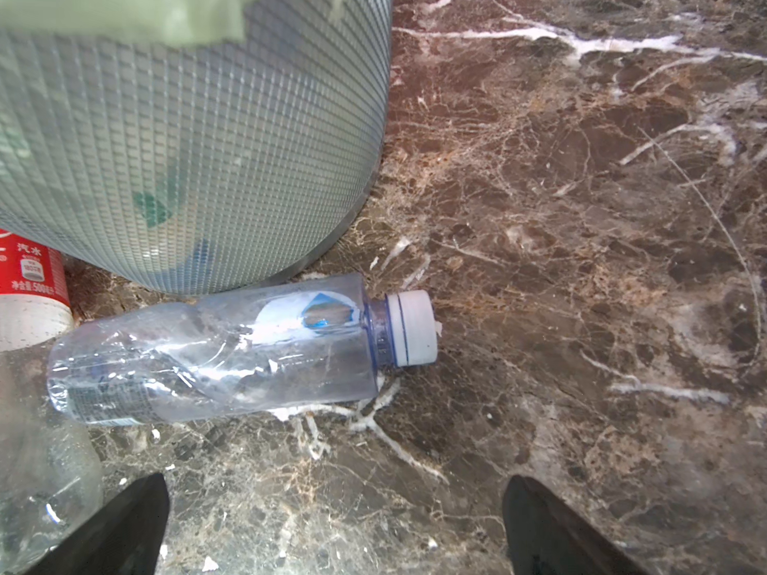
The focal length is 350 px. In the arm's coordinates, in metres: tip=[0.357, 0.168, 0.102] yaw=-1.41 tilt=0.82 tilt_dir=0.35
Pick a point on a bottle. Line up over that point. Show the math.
Bottle: at (290, 344)
Spot straight below the gripper: (362, 465)
Gap right in the image ≈ -0.023 m
Gap up in the image ≈ 0.047 m
Image right, in the arm's axes = (cos(yaw), sin(yaw)) = (cos(-1.41), sin(-1.41)) = (0.160, -0.987)
Image up, in the arm's axes = (-sin(yaw), cos(yaw)) = (0.987, 0.160)
Move = gap right · image right + gap up · image up = -0.023 · (0.160, -0.987) + 0.047 · (0.987, 0.160) = (0.043, 0.030) m
Goal = tip + move = (0.357, 0.168) + (0.043, 0.030) = (0.400, 0.198) m
Distance to move = √(0.043² + 0.030²) = 0.052 m
Lined up to begin with (within 0.02 m)? 0.052 ≥ 0.02, so no
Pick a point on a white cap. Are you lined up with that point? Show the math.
White cap: at (410, 308)
Spot straight below the gripper: (362, 465)
Gap right in the image ≈ 0.028 m
Gap up in the image ≈ 0.062 m
Image right, in the arm's axes = (cos(yaw), sin(yaw)) = (cos(-1.41), sin(-1.41)) = (0.160, -0.987)
Image up, in the arm's axes = (-sin(yaw), cos(yaw)) = (0.987, 0.160)
Move = gap right · image right + gap up · image up = 0.028 · (0.160, -0.987) + 0.062 · (0.987, 0.160) = (0.066, -0.018) m
Goal = tip + move = (0.357, 0.168) + (0.066, -0.018) = (0.423, 0.150) m
Distance to move = √(0.066² + (-0.018)²) = 0.068 m
Lined up (within 0.02 m)? 0.068 ≥ 0.02, so no
